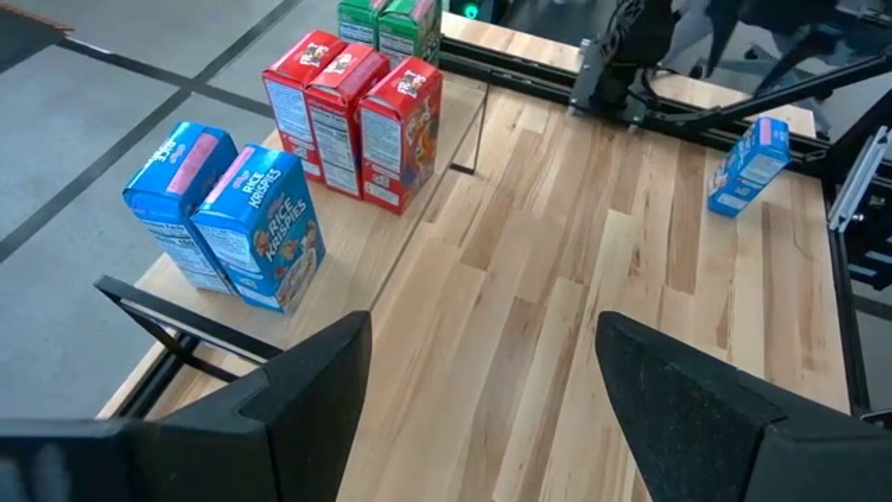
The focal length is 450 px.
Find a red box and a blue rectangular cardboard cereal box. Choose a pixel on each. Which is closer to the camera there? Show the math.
Red box: pixel (357, 69), depth ≈ 37.2 cm
Blue rectangular cardboard cereal box: pixel (165, 193), depth ≈ 29.0 cm
Compare the depths: 29.0 < 37.2
Closer to the camera: blue rectangular cardboard cereal box
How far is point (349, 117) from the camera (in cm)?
36.6
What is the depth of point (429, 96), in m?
0.38
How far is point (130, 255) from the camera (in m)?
1.50
